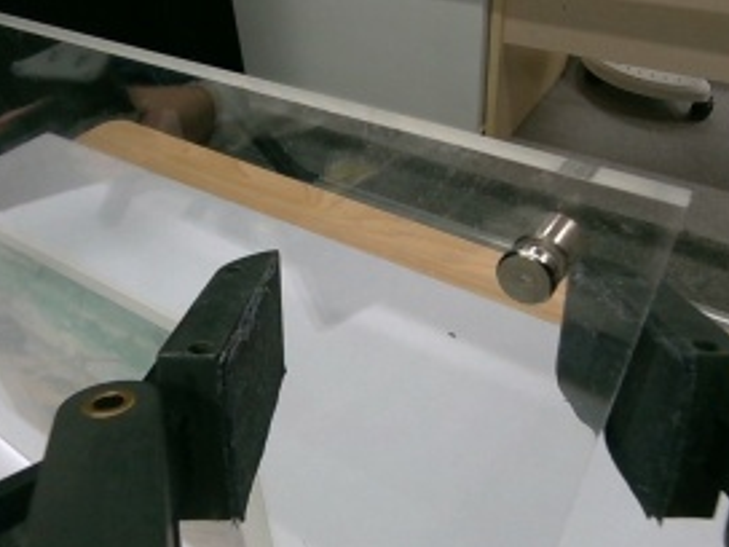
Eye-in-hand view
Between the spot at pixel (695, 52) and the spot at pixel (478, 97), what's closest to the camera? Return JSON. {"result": "spot at pixel (695, 52)"}
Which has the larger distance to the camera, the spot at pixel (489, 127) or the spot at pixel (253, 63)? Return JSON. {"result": "spot at pixel (253, 63)"}
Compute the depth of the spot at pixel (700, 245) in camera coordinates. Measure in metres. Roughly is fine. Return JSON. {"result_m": 1.2}
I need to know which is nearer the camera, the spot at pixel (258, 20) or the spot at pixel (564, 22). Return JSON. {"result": "spot at pixel (564, 22)"}
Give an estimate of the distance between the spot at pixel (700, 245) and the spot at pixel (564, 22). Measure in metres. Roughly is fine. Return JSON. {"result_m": 0.6}
